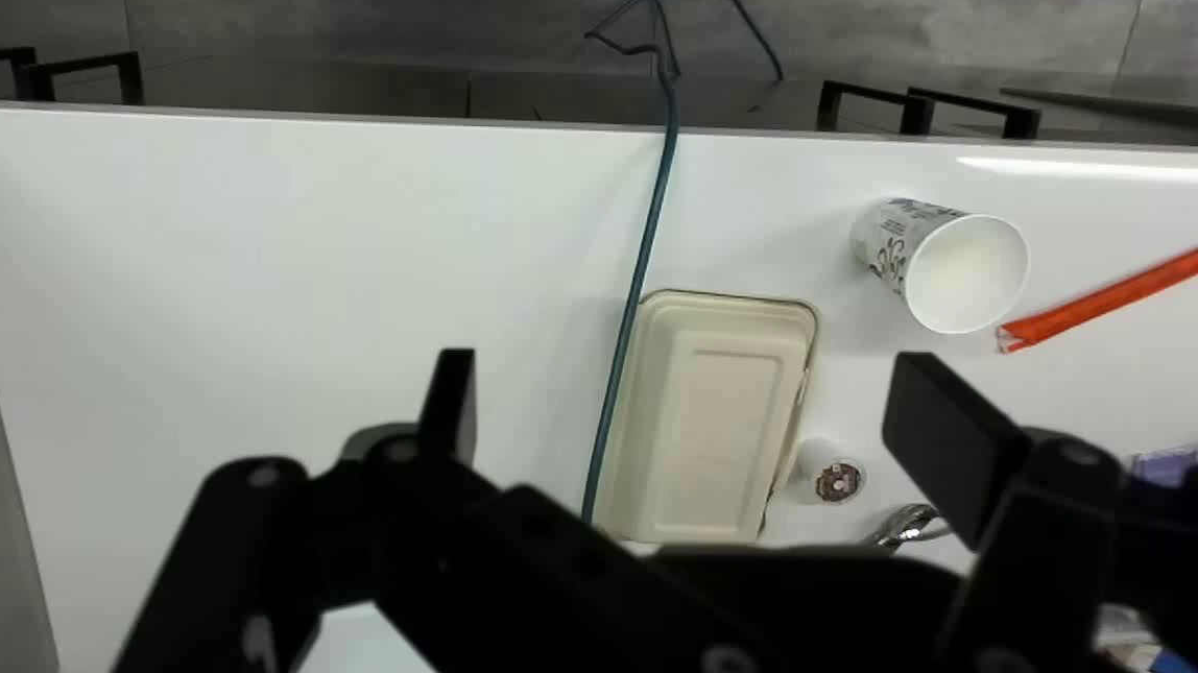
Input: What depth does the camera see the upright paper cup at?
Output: 53.6 cm
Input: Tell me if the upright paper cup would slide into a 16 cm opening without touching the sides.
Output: yep
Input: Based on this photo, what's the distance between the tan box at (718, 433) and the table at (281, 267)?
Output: 36.5 cm
